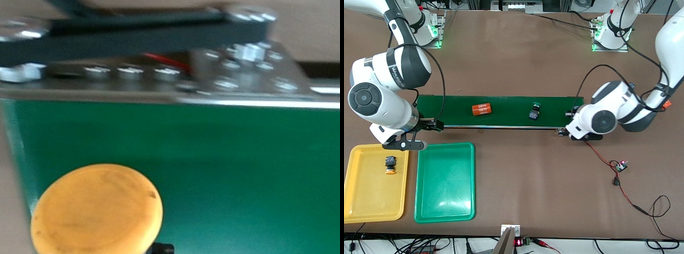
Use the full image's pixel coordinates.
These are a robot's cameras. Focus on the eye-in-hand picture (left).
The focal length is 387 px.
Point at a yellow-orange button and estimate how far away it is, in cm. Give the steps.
Position in the image: (97, 220)
Opposite edges: (31, 221), (161, 221)
Apparent size = 161 - 31 = 130 px
Physical size ≈ 3.8 cm
Depth = focal length · physical size / apparent size = 387 · 3.8 / 130 = 11.3 cm
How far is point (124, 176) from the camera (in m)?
0.12
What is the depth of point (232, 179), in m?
0.18
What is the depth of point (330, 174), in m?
0.17
